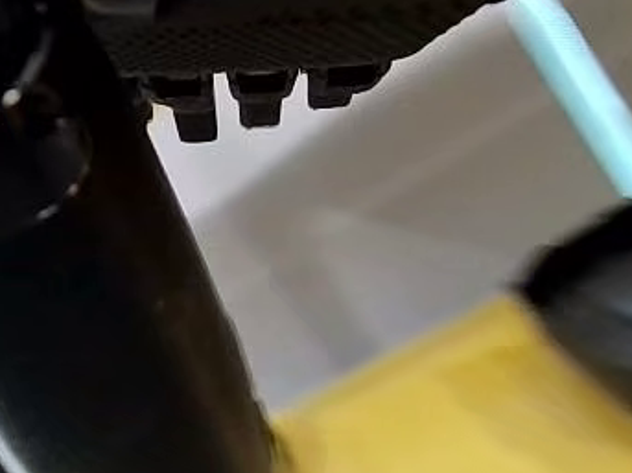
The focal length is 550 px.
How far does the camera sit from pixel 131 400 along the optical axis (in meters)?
0.063

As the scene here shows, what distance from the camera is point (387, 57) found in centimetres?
7.4

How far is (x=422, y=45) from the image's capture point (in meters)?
0.072

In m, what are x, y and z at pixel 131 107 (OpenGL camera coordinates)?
(-0.020, 0.014, -0.059)

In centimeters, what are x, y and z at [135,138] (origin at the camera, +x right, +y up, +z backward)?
(-2.0, 1.1, -5.9)

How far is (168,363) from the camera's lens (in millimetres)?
64

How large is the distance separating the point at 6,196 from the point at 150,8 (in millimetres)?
23

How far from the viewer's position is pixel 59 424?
2.39 inches

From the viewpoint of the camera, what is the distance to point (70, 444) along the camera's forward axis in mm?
62

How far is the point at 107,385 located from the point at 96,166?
26 millimetres

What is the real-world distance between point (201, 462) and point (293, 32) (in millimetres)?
56

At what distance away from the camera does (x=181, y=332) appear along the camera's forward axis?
65mm

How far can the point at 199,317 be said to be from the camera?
0.068 m

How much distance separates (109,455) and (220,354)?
0.019 meters

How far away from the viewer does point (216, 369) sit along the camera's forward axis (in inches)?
2.79

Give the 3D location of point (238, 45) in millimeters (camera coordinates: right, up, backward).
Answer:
(-9, 22, -67)
